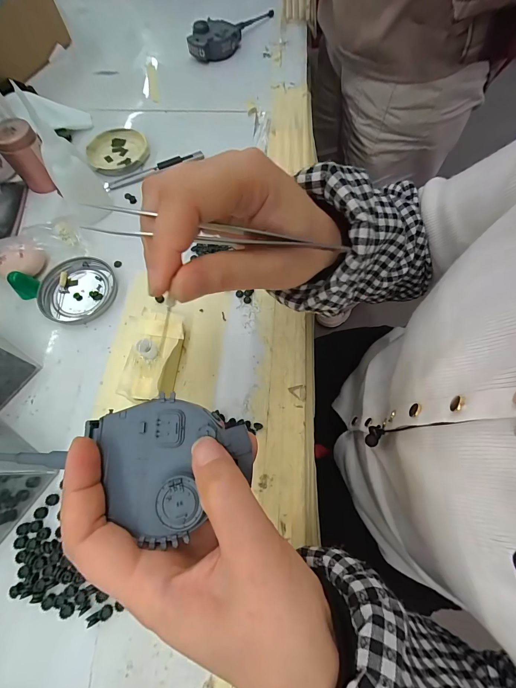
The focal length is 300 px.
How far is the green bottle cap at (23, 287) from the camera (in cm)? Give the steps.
Edge pixels: (8, 282), (40, 282)
Actual size ~ 3.3 cm
Apparent size = 40 - 8 = 32 px
Depth = focal length * actual size / apparent size = 300 * 3.3 / 32 = 30.9 cm
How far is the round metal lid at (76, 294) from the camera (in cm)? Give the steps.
Edge pixels: (37, 291), (117, 291)
Actual size ~ 8.5 cm
Apparent size = 117 - 37 = 80 px
Depth = focal length * actual size / apparent size = 300 * 8.5 / 80 = 31.9 cm
